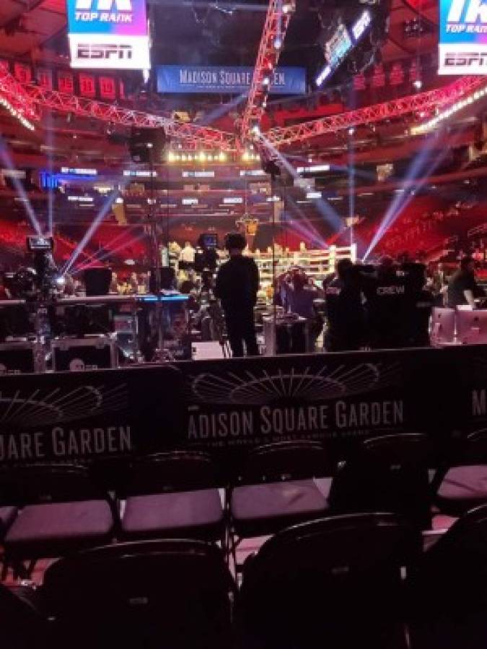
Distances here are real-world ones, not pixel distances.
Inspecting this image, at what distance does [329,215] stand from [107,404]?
2162cm

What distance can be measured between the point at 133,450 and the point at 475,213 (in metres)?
19.9

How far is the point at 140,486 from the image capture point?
2.54m

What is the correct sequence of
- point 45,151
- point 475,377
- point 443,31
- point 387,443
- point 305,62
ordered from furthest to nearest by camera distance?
point 45,151, point 305,62, point 443,31, point 475,377, point 387,443

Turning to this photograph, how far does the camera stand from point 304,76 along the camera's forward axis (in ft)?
37.9

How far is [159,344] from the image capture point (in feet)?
21.7

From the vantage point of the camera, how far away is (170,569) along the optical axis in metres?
1.38

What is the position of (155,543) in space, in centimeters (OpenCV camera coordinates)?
(-21, 52, 139)

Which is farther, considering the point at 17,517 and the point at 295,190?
the point at 295,190

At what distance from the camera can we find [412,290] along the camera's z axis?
20.1 feet

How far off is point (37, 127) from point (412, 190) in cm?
1349

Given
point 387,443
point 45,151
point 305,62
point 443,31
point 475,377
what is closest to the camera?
point 387,443

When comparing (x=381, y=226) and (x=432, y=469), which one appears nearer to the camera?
(x=432, y=469)

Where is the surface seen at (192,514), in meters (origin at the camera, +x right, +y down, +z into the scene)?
(-0.22, 0.81, 2.50)

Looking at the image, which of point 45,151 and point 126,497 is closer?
point 126,497

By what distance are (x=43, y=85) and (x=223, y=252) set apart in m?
8.16

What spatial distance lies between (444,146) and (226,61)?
11884 mm

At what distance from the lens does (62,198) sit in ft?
68.3

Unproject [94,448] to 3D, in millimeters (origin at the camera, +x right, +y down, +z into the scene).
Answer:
(-713, 597, 2809)

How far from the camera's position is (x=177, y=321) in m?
7.46

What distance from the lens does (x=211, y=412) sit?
2906 millimetres

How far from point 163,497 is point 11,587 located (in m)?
0.94

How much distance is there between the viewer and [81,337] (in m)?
6.06
